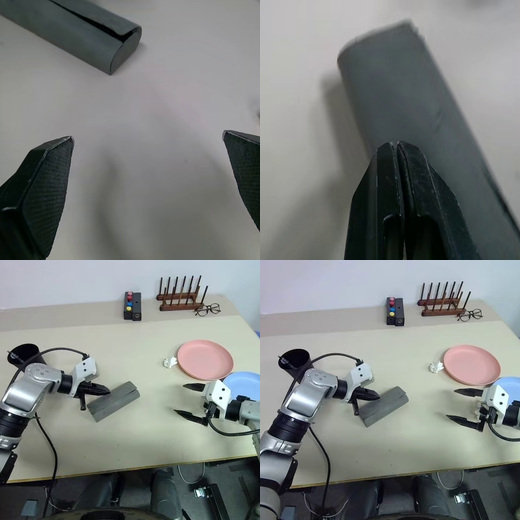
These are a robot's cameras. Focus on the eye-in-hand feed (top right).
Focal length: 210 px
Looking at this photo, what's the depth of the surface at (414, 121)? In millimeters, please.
roughly 108 millimeters

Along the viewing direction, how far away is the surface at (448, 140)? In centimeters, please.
roughly 10.4 centimeters

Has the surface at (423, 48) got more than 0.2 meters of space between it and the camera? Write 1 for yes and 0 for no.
0

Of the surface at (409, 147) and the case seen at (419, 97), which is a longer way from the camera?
the case seen at (419, 97)

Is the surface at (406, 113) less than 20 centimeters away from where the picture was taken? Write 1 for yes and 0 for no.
1

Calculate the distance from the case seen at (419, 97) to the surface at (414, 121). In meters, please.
roughly 0.013 meters

